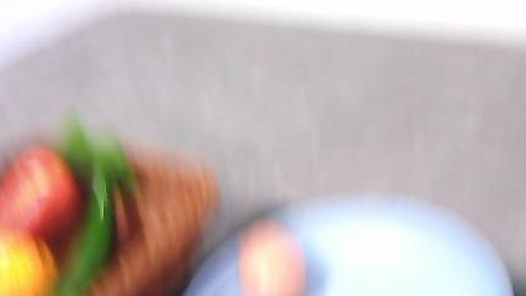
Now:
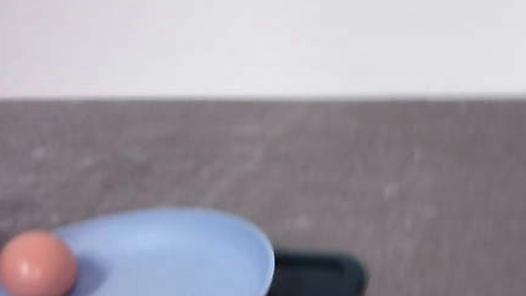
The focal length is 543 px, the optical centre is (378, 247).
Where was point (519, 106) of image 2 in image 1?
out of view
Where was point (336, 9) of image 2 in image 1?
out of view
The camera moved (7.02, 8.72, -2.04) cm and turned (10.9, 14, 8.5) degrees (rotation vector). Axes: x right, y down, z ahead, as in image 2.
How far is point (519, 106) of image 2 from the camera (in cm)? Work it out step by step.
Same point in image 1: out of view, so can't triangulate
Depth ≈ 64.4 cm
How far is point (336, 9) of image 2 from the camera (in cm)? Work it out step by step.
Same point in image 1: out of view, so can't triangulate
Depth ≈ 65.3 cm
